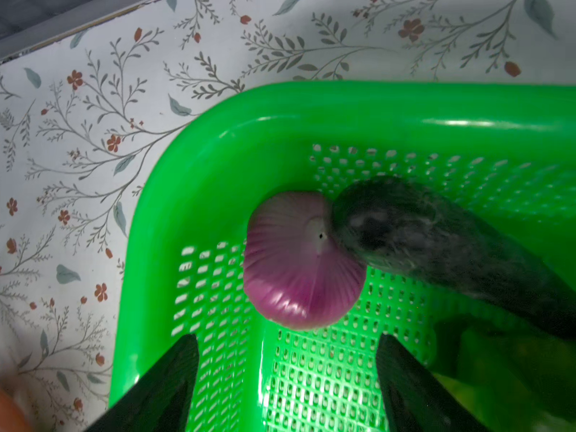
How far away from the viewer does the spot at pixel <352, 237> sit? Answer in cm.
11 centimeters

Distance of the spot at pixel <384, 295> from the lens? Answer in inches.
7 inches

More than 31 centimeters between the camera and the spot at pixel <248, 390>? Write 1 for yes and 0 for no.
0

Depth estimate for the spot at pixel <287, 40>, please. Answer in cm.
18 centimeters

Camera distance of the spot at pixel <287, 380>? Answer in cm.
18 centimeters

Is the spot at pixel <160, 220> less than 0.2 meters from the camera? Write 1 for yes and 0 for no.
1

